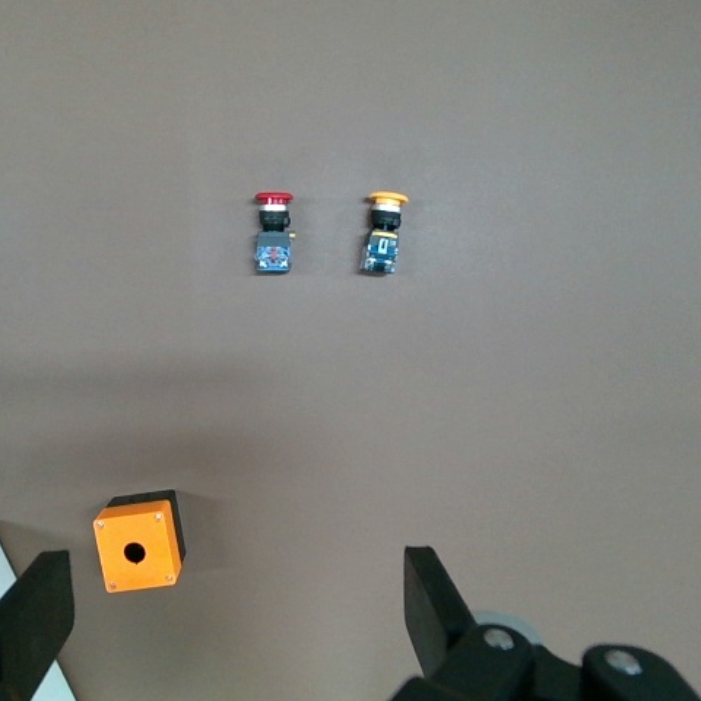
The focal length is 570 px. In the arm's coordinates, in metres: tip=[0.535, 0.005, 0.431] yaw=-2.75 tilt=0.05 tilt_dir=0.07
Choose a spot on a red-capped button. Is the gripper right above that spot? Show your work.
Red-capped button: at (269, 197)
Going straight down, the gripper lands at: (279, 367)
Offset right in the picture ≈ -0.006 m
Offset up in the picture ≈ 0.171 m
Picture right, in the arm's axes = (cos(yaw), sin(yaw)) = (cos(-2.75), sin(-2.75)) = (-0.924, -0.382)
Picture up, in the arm's axes = (-sin(yaw), cos(yaw)) = (0.382, -0.924)
Move = offset right * picture right + offset up * picture up = -0.006 * (-0.924, -0.382) + 0.171 * (0.382, -0.924) = (0.071, -0.156) m
Target = tip + move = (0.535, 0.005) + (0.071, -0.156) = (0.606, -0.151) m
Length of the move = sqrt(0.071^2 + (-0.156)^2) = 0.171 m
Lined up (within 0.02 m)? 0.171 >= 0.02, so no
